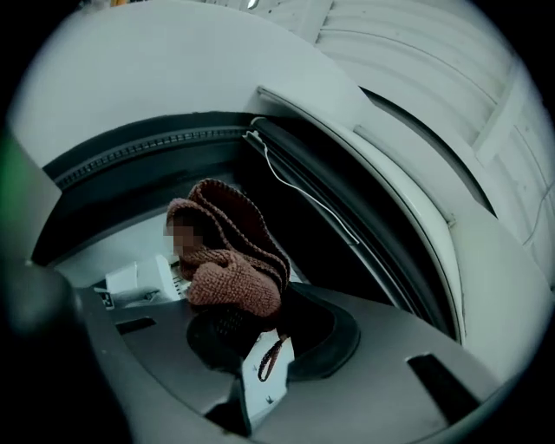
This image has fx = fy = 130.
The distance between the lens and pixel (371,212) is 17 centimeters.
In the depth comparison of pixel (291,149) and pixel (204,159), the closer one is pixel (291,149).
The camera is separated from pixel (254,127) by 29 centimeters.
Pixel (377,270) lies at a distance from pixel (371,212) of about 9 centimeters.
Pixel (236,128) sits 27 centimeters from the camera.
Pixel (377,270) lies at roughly 15 centimeters from the camera.
